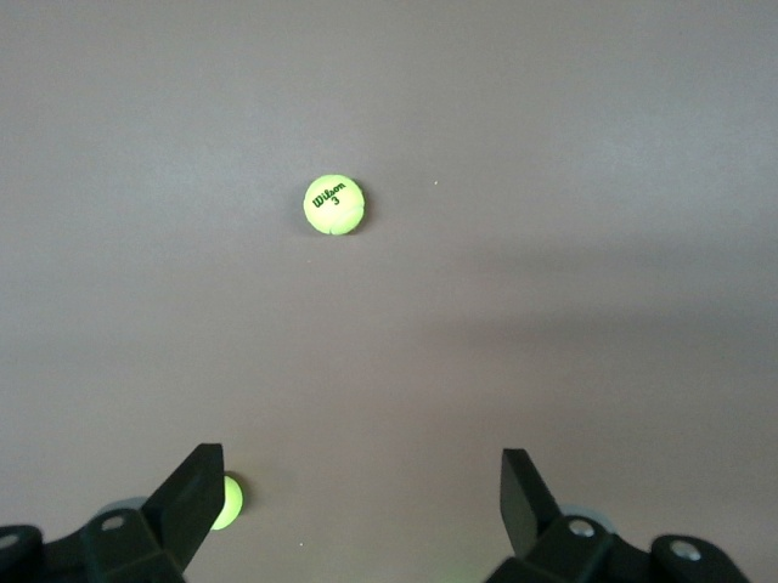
is the yellow-green felt tennis ball seen at (334,204) thinner than 10 cm across
A: Yes
B: No
A
how far away is the yellow-green felt tennis ball seen at (334,204) from the camera in this shot
A: 51 cm
B: 27 cm
C: 14 cm
A
